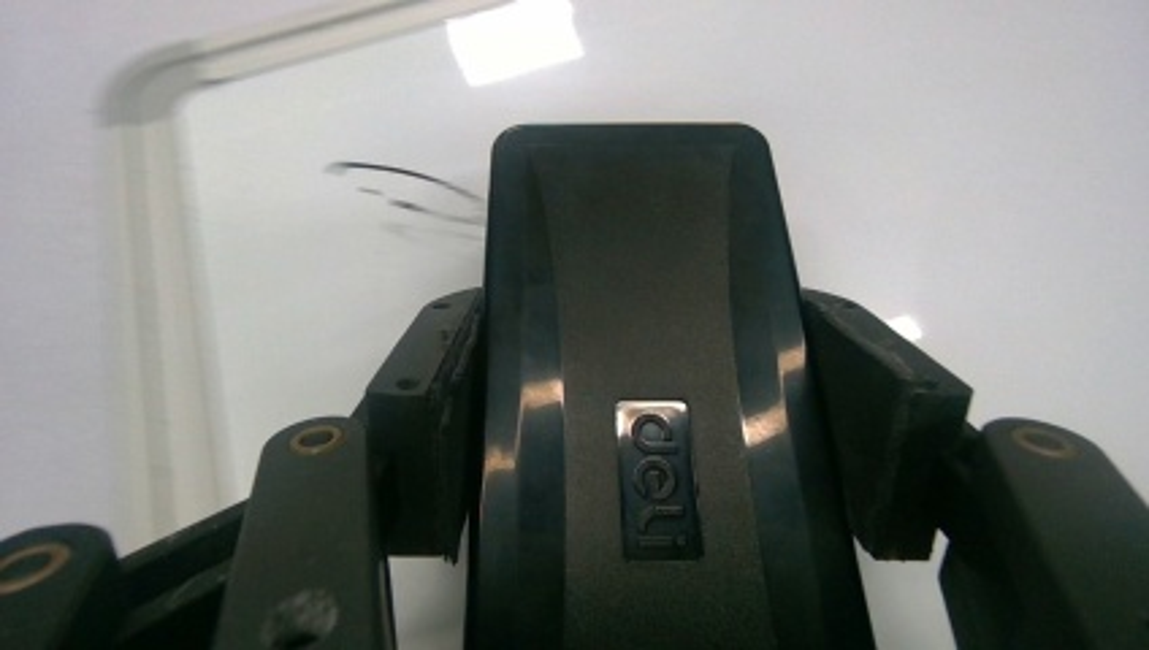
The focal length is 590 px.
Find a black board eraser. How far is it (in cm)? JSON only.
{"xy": [638, 407], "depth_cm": 8.0}
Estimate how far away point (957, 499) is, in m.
0.066
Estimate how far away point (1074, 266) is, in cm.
12.7
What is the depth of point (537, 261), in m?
0.090
